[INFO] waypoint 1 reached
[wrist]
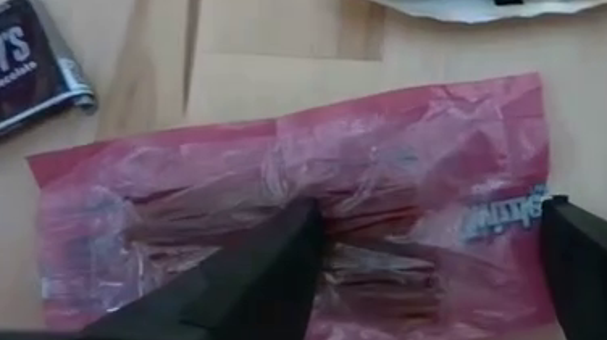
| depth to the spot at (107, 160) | 118 millimeters |
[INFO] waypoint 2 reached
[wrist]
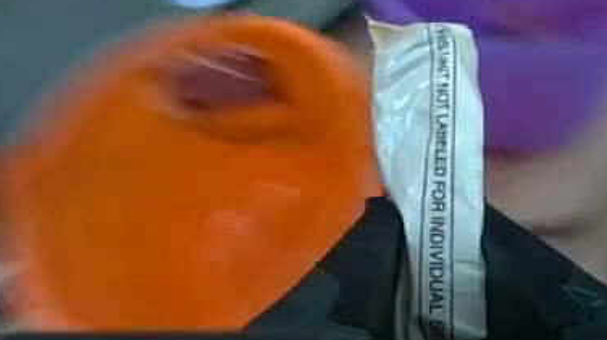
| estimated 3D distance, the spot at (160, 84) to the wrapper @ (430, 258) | 235 millimeters |
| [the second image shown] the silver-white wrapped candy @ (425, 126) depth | 92 millimeters |
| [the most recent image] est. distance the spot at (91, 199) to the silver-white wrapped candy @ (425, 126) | 227 millimeters |
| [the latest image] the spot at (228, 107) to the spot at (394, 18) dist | 114 millimeters |
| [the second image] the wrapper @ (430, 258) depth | 85 millimeters |
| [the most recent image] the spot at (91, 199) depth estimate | 280 millimeters |
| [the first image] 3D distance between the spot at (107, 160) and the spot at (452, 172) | 73 millimeters |
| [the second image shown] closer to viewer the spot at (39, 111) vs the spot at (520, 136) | the spot at (520, 136) |
